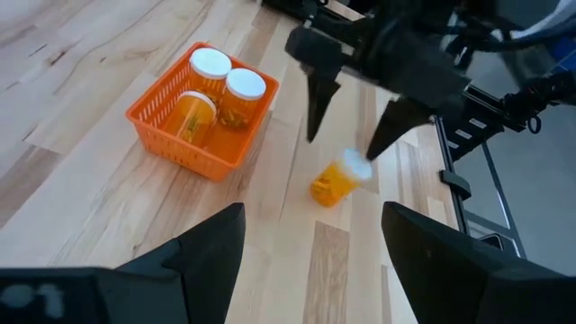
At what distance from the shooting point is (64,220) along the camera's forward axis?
24.5 cm

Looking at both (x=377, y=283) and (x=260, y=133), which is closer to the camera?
(x=377, y=283)

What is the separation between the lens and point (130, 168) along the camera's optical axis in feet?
0.959

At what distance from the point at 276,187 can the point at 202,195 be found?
0.087 metres

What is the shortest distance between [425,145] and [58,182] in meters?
0.531

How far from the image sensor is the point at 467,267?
0.062 m

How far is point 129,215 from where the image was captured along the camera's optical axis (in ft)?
0.877

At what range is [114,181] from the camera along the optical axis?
0.280m

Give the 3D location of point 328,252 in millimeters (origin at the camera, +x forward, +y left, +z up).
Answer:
(328, -44, -99)

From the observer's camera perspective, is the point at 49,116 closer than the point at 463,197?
Yes

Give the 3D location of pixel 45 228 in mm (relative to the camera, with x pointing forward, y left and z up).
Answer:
(237, 201, -52)

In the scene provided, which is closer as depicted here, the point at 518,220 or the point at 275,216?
the point at 275,216

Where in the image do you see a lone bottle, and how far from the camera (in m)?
[339,180], 0.322 m

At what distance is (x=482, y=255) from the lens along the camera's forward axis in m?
0.065

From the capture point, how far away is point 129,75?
358 mm

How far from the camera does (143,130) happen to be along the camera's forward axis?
26.9cm

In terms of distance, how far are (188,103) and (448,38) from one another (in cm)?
25.8

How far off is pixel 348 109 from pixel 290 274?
0.306 meters
